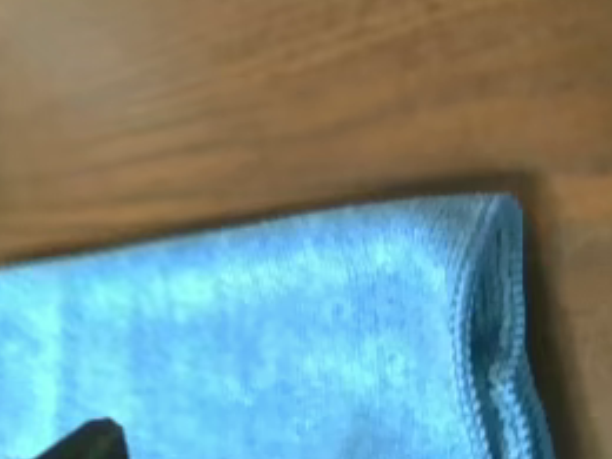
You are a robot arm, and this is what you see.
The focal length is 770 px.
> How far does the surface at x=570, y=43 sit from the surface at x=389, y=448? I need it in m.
Best guess: 0.120m.
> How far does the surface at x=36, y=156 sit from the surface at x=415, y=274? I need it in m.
Best guess: 0.218m.
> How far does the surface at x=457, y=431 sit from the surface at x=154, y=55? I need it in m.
Best guess: 0.201m.
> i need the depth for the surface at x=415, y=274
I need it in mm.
Somewhere near 196mm.
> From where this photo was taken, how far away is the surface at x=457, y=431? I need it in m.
Close to 0.184m.
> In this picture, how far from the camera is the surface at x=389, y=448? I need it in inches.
I'd say 7.9in.
